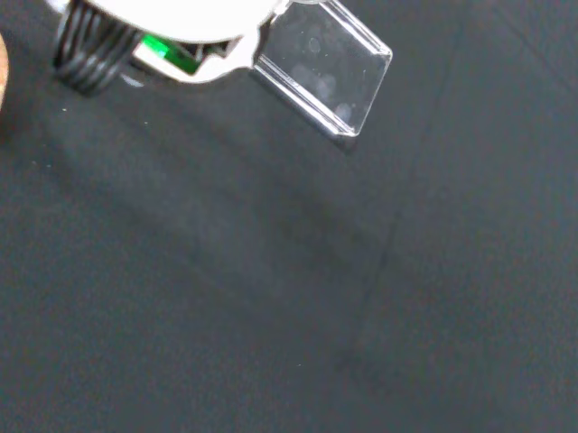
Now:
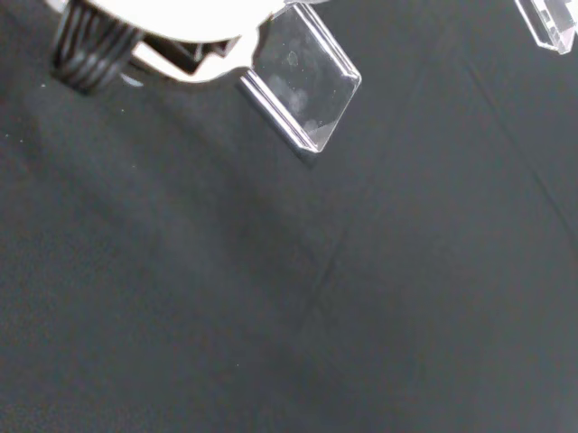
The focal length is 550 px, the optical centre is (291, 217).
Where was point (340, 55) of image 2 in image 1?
[365, 34]
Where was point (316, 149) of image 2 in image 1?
[353, 133]
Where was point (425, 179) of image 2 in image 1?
[481, 148]
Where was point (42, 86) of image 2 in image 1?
[64, 110]
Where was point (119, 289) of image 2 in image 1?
[165, 299]
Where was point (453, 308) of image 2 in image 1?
[535, 280]
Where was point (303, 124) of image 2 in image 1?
[335, 110]
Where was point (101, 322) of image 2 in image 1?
[150, 334]
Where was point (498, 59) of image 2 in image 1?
[544, 12]
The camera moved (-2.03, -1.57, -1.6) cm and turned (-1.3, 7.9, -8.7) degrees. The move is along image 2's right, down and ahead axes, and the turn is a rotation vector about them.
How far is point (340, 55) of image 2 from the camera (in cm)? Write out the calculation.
In image 1: (365, 34)
Lens distortion: small
With the camera's turn undone = (365, 34) rotated by (1.3, -7.9, 8.7) degrees = (317, 30)
Disparity in y = 30 − 55 = -25 px
Pixels from centre = 30 − 217 = -187 px
Depth = (focal length × move down − pixels from centre × move ahead) ÷ disparity = (550 × (-1.57) − (-187) × (-1.6)) ÷ (-25) = (-863.5 − 299.2) ÷ (-25) = -1162.7 ÷ (-25) = 46.5 cm
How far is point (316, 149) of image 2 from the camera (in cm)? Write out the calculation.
In image 1: (353, 133)
Lens distortion: small
With the camera's turn undone = (353, 133) rotated by (1.3, -7.9, 8.7) degrees = (290, 125)
Disparity in x = 290 − 316 = -26 px
Pixels from centre = 290 − 291 = -1 px
Depth = (focal length × move right − pixels from centre × move ahead) ÷ disparity = (550 × (-2.03) − (-1) × (-1.6)) ÷ (-26) = (-1116.5 − 1.6) ÷ (-26) = -1118.1 ÷ (-26) = 43.0 cm
